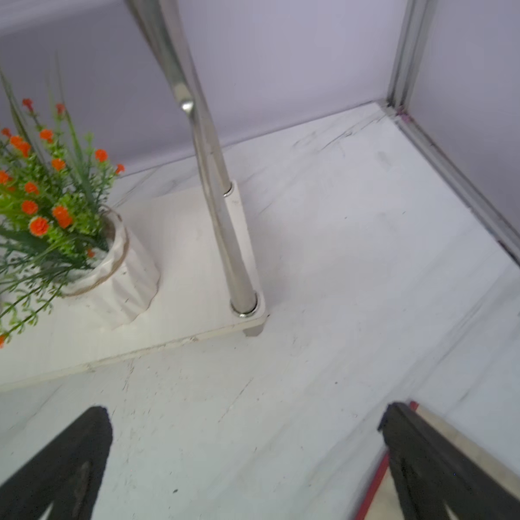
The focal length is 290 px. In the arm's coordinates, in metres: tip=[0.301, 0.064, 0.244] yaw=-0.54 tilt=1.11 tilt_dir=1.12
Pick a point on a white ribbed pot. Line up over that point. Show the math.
White ribbed pot: pixel (116, 289)
Spot straight below the gripper: (288, 464)
Offset right in the picture ≈ -0.142 m
Offset up in the picture ≈ 0.121 m
Picture right, in the arm's axes = (cos(yaw), sin(yaw)) = (cos(-0.54), sin(-0.54)) = (0.858, -0.514)
Picture up, in the arm's axes = (-sin(yaw), cos(yaw)) = (0.514, 0.858)
Move = offset right * picture right + offset up * picture up = -0.142 * (0.858, -0.514) + 0.121 * (0.514, 0.858) = (-0.060, 0.177) m
Target = tip + move = (0.301, 0.064) + (-0.060, 0.177) = (0.241, 0.241) m
Length of the move = sqrt((-0.060)^2 + 0.177^2) = 0.187 m
Lined up to begin with (within 0.02 m)? 0.187 >= 0.02, so no
